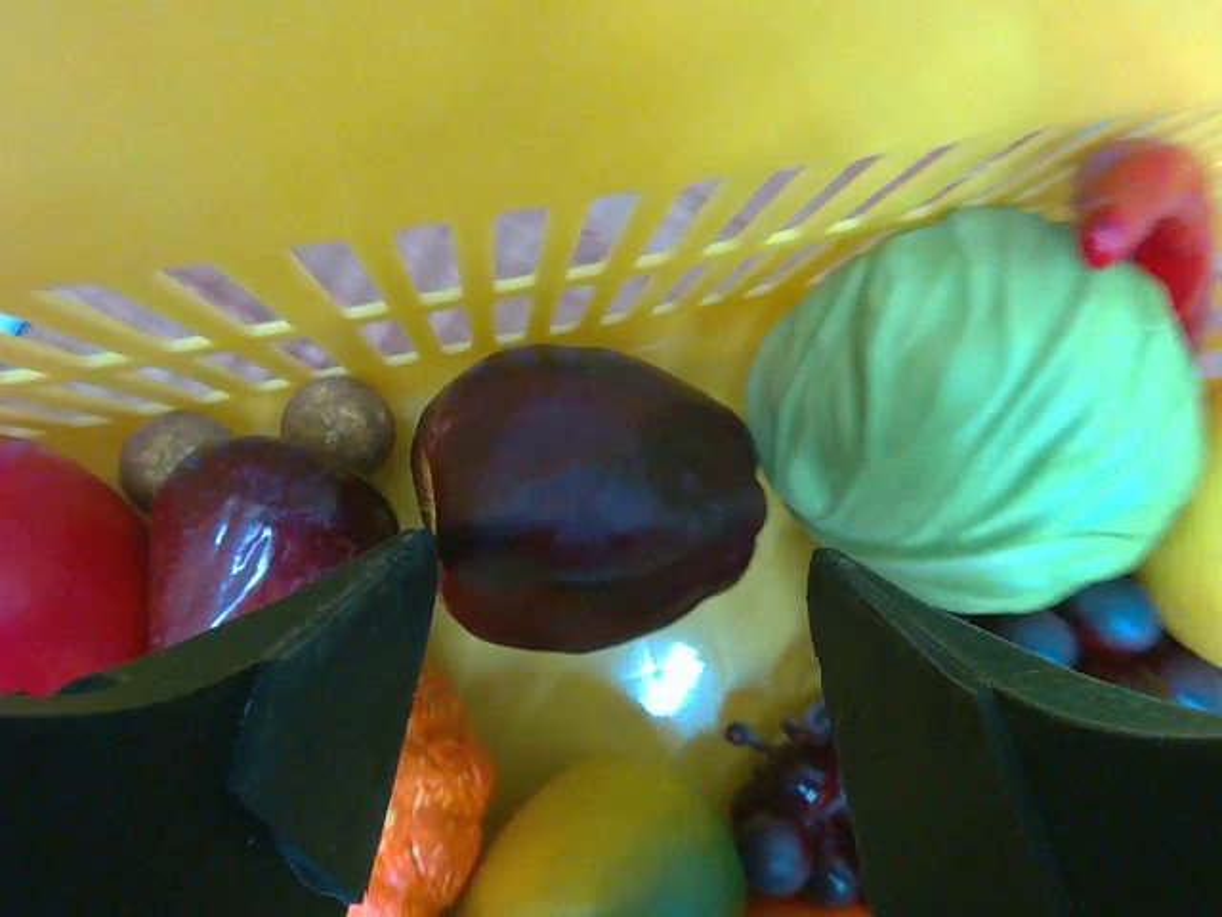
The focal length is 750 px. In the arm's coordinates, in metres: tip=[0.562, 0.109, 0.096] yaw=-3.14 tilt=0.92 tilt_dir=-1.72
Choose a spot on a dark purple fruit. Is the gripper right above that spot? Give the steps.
Dark purple fruit: pixel (592, 495)
Spot straight below the gripper: (618, 557)
Offset right in the picture ≈ -0.007 m
Offset up in the picture ≈ 0.012 m
Picture right, in the arm's axes = (cos(yaw), sin(yaw)) = (cos(-3.14), sin(-3.14)) = (-1.000, -0.002)
Picture up, in the arm's axes = (-sin(yaw), cos(yaw)) = (0.002, -1.000)
Move = offset right · picture right + offset up · picture up = -0.007 · (-1.000, -0.002) + 0.012 · (0.002, -1.000) = (0.007, -0.012) m
Target = tip + move = (0.562, 0.109) + (0.007, -0.012) = (0.569, 0.097) m
Length of the move = √(0.007² + (-0.012)²) = 0.014 m
Lined up (within 0.02 m)? 0.014 < 0.02, so yes
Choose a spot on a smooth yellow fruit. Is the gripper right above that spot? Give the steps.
Smooth yellow fruit: pixel (617, 839)
Spot straight below the gripper: (618, 557)
Offset right in the picture ≈ 0.006 m
Offset up in the picture ≈ -0.067 m
Picture right, in the arm's axes = (cos(yaw), sin(yaw)) = (cos(-3.14), sin(-3.14)) = (-1.000, -0.002)
Picture up, in the arm's axes = (-sin(yaw), cos(yaw)) = (0.002, -1.000)
Move = offset right · picture right + offset up · picture up = 0.006 · (-1.000, -0.002) + (-0.067) · (0.002, -1.000) = (-0.006, 0.067) m
Target = tip + move = (0.562, 0.109) + (-0.006, 0.067) = (0.556, 0.176) m
Length of the move = √((-0.006)² + 0.067²) = 0.067 m
Lined up (within 0.02 m)? 0.067 ≥ 0.02, so no
